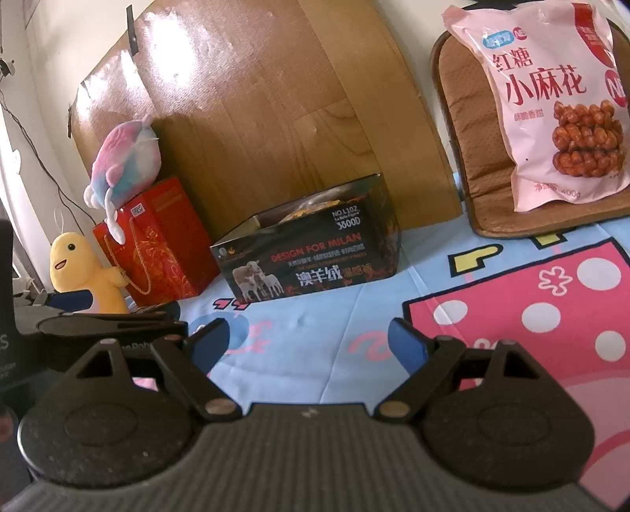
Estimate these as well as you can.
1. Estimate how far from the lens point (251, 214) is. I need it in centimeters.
Somewhere near 43.6 cm.
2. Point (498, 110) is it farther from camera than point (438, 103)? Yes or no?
No
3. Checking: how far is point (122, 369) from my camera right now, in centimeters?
Its depth is about 6.3 cm.
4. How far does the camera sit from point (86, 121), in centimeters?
Roughly 47.9 cm.
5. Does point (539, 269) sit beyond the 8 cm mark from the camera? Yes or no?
Yes
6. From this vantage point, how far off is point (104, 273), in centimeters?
The depth is 45.0 cm.
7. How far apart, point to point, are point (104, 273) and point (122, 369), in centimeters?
They're about 50.8 cm apart.
